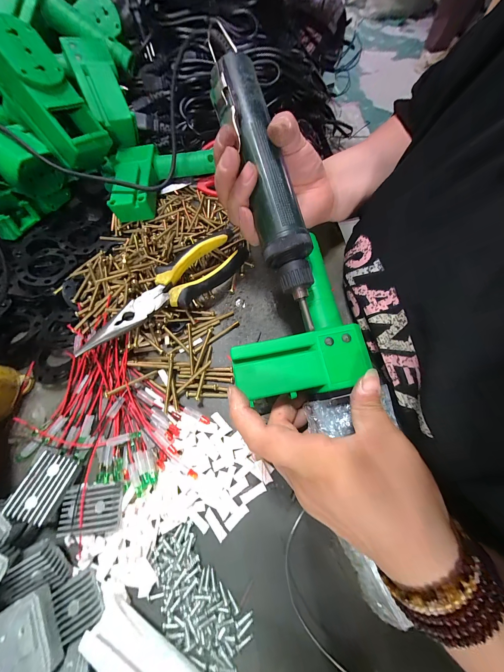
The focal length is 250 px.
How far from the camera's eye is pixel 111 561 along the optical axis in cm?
19.1

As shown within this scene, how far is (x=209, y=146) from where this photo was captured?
0.352 m

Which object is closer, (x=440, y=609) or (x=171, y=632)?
(x=440, y=609)

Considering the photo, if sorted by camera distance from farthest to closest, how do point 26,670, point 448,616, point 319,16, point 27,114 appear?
point 319,16 > point 27,114 > point 26,670 > point 448,616

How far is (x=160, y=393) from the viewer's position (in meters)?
0.241

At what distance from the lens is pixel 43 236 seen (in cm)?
31.0

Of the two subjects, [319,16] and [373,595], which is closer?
[373,595]

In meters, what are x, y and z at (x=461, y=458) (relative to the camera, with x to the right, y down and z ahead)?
(0.137, 0.080, 0.163)

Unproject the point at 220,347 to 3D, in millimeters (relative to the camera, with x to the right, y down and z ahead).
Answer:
(-32, 12, 257)

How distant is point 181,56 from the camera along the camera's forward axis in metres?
0.375

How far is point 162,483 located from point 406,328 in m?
0.236

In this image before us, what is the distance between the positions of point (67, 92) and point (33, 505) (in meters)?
0.403

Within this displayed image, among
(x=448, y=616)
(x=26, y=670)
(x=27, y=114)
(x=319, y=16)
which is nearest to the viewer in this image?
(x=448, y=616)

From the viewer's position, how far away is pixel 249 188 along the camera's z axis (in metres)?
0.201

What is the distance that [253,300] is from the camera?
27.2 cm

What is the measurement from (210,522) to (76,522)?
0.102 m

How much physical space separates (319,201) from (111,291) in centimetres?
22.6

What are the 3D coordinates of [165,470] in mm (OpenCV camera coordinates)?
(-75, 116, 214)

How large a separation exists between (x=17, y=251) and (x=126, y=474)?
283 millimetres

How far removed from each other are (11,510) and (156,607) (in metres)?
0.129

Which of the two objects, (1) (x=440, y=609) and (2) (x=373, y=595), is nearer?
(1) (x=440, y=609)

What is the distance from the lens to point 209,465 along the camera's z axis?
21.5cm

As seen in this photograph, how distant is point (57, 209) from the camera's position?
343 mm
